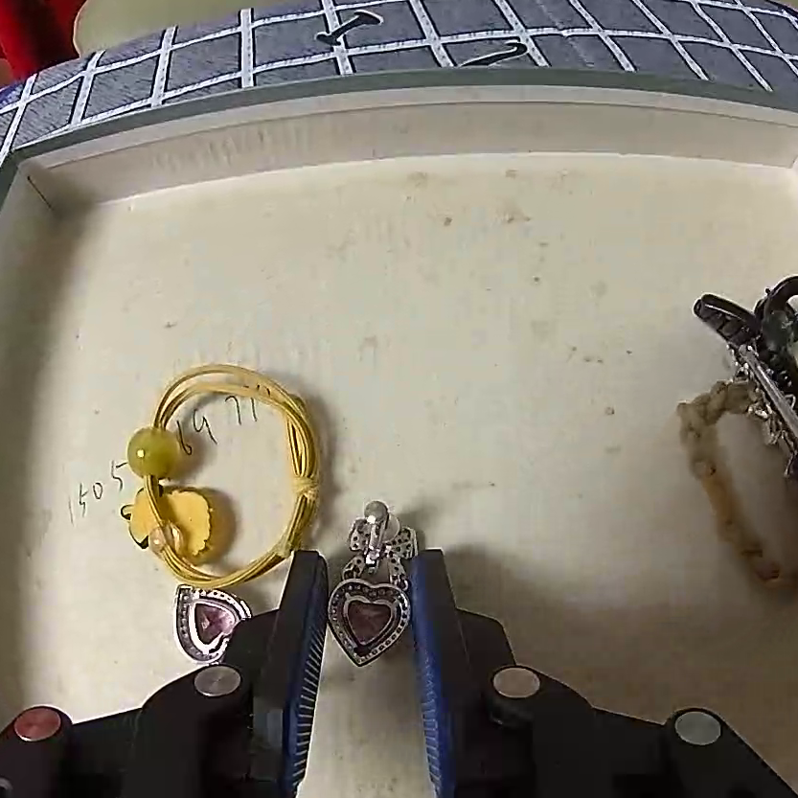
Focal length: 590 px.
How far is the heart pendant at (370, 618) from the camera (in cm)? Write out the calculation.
True size ≈ 1.8 cm
Edges: (344, 579), (390, 646)
Size in pixels = sqrt((390 - 344)^2 + (646 - 579)^2) = 81 px
Distance from the camera = focal length * true size / size in pixels = 590 * 1.8 / 81 = 13.1 cm
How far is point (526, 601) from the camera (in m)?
0.127
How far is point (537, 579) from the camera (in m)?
0.128
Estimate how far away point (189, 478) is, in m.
0.142
